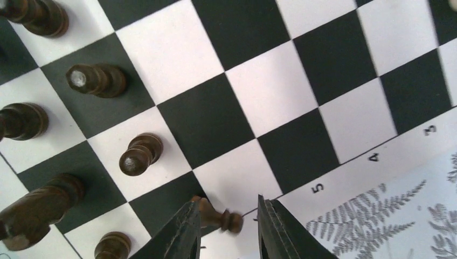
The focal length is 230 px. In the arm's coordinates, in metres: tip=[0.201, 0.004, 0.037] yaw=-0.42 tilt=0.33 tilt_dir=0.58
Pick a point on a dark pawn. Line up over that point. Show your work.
Dark pawn: pixel (142, 155)
Going straight down, the gripper lands at: (224, 186)
Gap right in the image ≈ -0.035 m
Gap up in the image ≈ 0.025 m
Image right, in the arm's axes = (cos(yaw), sin(yaw)) = (cos(-0.42), sin(-0.42)) = (0.913, -0.408)
Image up, in the arm's axes = (-sin(yaw), cos(yaw)) = (0.408, 0.913)
Move = gap right · image right + gap up · image up = -0.035 · (0.913, -0.408) + 0.025 · (0.408, 0.913) = (-0.022, 0.037) m
New position = tip + move = (0.201, 0.004) + (-0.022, 0.037) = (0.179, 0.041) m
Distance to move = √((-0.022)² + 0.037²) = 0.043 m
Lined up before the move (within 0.02 m)? 0.043 ≥ 0.02, so no
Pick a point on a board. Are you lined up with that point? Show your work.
Board: pixel (292, 93)
Going straight down, the gripper lands at: (224, 186)
Gap right in the image ≈ 0.037 m
Gap up in the image ≈ 0.048 m
Image right, in the arm's axes = (cos(yaw), sin(yaw)) = (cos(-0.42), sin(-0.42)) = (0.913, -0.408)
Image up, in the arm's axes = (-sin(yaw), cos(yaw)) = (0.408, 0.913)
Move = gap right · image right + gap up · image up = 0.037 · (0.913, -0.408) + 0.048 · (0.408, 0.913) = (0.053, 0.029) m
New position = tip + move = (0.201, 0.004) + (0.053, 0.029) = (0.254, 0.033) m
Distance to move = √(0.053² + 0.029²) = 0.060 m
Lined up (within 0.02 m)? 0.060 ≥ 0.02, so no
